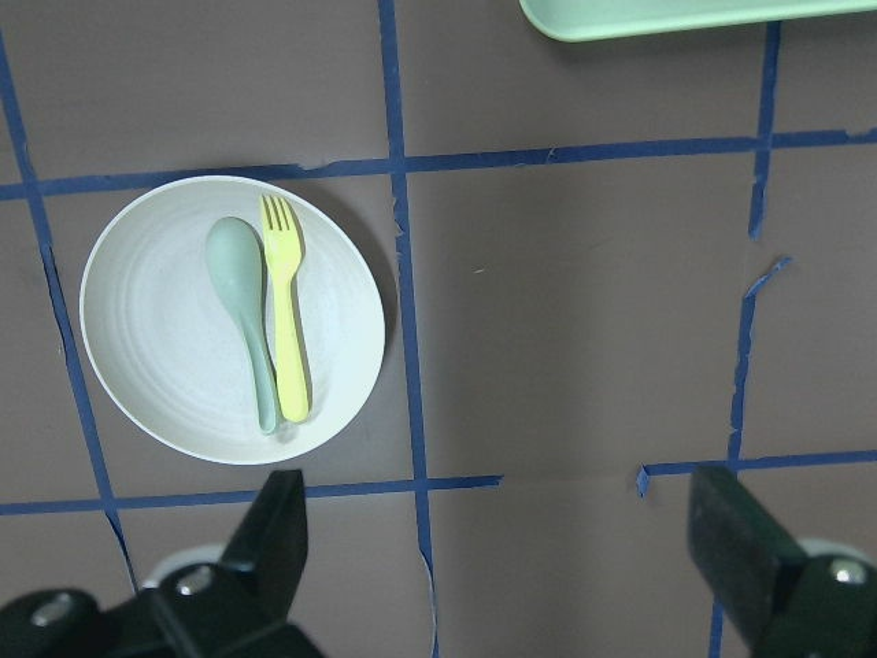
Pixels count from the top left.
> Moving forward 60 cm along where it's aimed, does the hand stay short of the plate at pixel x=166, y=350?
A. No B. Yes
A
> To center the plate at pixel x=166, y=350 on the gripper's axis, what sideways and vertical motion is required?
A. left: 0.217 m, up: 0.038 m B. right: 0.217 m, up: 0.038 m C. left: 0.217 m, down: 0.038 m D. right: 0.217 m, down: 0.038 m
C
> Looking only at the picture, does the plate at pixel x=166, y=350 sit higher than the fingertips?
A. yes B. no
A
